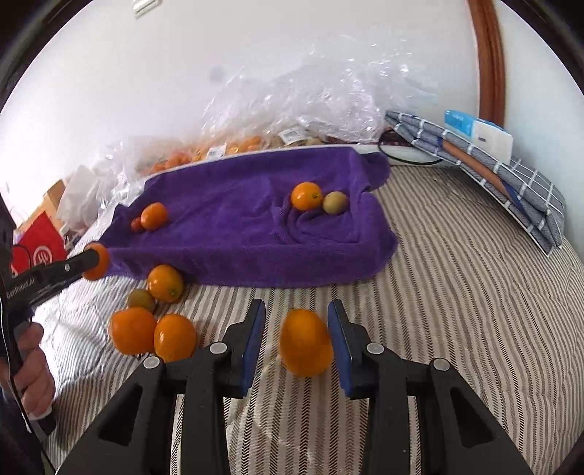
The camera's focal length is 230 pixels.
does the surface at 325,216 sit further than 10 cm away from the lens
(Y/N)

Y

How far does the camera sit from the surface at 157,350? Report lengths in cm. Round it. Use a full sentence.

The camera sees the surface at 157,350 at a depth of 12 cm.

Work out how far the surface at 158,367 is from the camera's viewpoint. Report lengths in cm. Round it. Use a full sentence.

The surface at 158,367 is at a depth of 6 cm.

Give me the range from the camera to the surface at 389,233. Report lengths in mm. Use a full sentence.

The camera is separated from the surface at 389,233 by 173 mm.

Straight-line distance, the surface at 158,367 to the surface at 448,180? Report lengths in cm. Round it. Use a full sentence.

distance from the surface at 158,367 to the surface at 448,180 is roughly 37 cm

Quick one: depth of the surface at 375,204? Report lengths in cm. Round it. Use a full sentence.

Looking through the camera, the surface at 375,204 is about 18 cm away.

